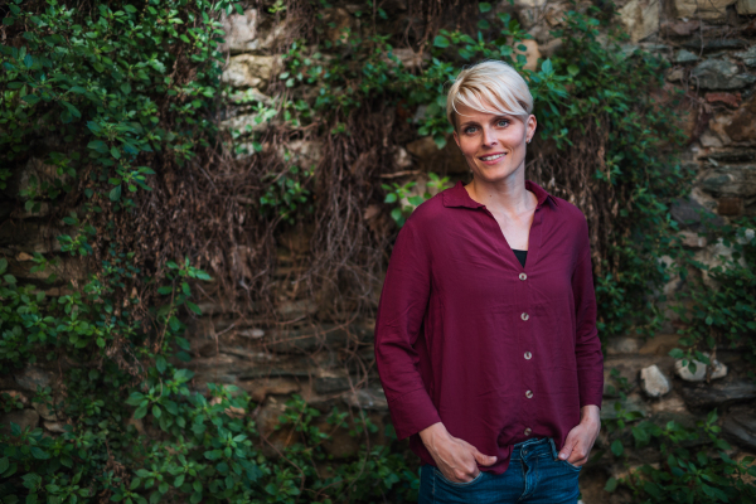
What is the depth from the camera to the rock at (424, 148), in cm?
265.6
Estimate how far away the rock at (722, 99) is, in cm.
265.4
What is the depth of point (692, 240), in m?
2.65
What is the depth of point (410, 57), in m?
2.62
